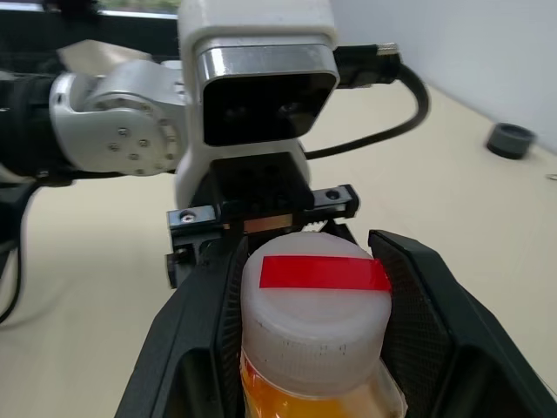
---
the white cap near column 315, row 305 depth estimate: 0.077 m
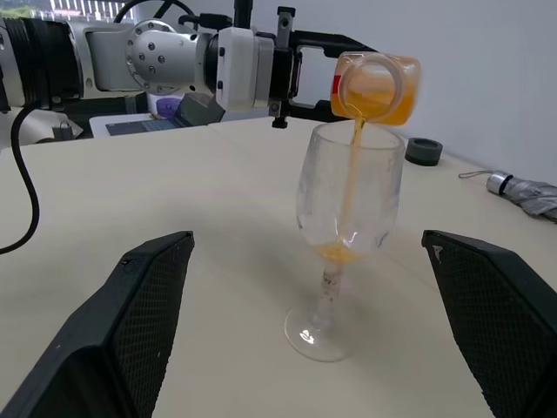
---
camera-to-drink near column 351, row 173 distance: 0.203 m
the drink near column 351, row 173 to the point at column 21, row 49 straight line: 0.237 m
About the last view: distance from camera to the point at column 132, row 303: 0.063 m
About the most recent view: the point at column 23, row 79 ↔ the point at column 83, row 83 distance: 0.037 m
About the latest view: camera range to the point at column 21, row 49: 0.234 m
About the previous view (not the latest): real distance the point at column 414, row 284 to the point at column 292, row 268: 0.027 m
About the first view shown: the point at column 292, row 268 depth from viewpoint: 0.083 m
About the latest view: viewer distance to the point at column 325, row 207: 0.218 m
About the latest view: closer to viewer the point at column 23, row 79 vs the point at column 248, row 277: The point at column 23, row 79
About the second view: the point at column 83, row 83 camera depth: 0.263 m
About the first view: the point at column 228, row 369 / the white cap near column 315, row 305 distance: 0.023 m
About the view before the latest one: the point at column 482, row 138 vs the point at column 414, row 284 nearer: The point at column 414, row 284
